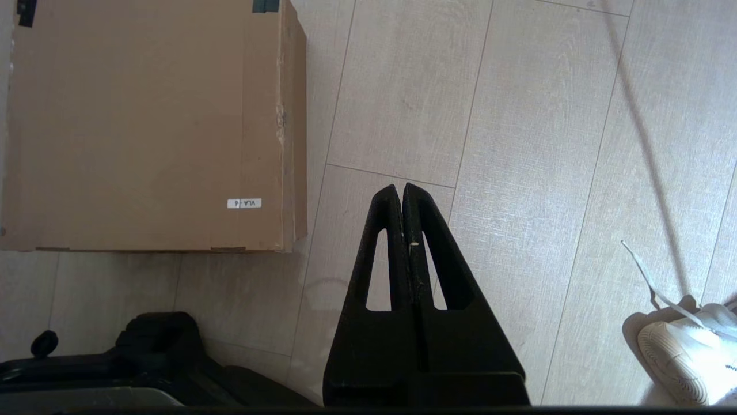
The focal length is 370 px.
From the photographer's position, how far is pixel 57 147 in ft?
1.472

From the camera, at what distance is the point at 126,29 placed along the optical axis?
448mm

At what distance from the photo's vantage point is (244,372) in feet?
1.898

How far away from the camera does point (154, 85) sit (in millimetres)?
446

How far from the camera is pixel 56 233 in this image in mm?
448

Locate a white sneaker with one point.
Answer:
[685, 346]

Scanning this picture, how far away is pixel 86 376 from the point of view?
1.268ft

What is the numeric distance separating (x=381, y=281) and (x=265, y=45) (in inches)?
14.64

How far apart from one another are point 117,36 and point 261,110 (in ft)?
0.669

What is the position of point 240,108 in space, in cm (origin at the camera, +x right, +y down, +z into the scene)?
(-15.4, -12.1, 44.0)

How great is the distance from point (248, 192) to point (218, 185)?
0.124 ft

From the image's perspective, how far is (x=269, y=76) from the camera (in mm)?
438

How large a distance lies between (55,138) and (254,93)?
0.253 m

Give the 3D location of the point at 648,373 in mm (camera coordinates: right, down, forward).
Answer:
(421, 248, 557)

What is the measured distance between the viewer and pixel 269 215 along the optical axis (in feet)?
1.426
